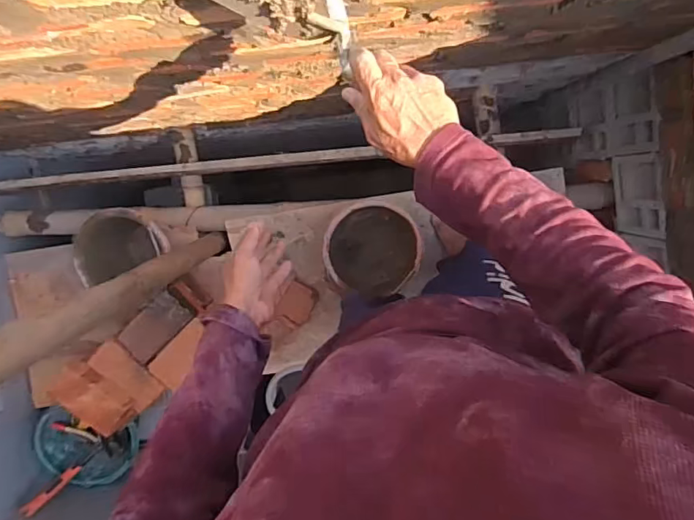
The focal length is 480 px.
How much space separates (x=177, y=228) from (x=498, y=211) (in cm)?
108.6

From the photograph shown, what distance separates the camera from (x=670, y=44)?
0.902m

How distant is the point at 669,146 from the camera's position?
981 mm

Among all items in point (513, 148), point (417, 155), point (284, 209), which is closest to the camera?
point (417, 155)

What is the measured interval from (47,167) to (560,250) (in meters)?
1.730

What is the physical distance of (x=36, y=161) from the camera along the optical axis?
1.591 metres

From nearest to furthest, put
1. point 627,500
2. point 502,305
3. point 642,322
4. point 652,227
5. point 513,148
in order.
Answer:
1. point 627,500
2. point 642,322
3. point 502,305
4. point 652,227
5. point 513,148

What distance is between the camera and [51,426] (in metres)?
1.401

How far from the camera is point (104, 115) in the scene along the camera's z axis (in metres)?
1.045

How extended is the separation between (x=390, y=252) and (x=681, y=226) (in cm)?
65.7

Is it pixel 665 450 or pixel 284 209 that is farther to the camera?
pixel 284 209

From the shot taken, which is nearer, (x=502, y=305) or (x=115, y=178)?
(x=502, y=305)

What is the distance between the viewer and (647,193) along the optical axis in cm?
108.2

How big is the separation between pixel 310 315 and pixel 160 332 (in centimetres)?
38.1

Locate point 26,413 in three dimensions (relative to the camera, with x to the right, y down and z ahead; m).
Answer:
(-0.884, 0.424, 1.391)

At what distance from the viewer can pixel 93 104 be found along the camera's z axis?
94.2cm

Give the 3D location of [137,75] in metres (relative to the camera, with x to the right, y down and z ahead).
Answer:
(-0.347, -0.307, 0.813)

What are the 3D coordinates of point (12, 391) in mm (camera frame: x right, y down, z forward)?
(-911, 359, 1375)

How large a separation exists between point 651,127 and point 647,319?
2.957 ft

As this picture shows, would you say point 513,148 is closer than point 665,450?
No

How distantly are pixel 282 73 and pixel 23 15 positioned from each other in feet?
1.354

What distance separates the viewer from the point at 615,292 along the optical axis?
34.6 centimetres

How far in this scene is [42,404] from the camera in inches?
56.42
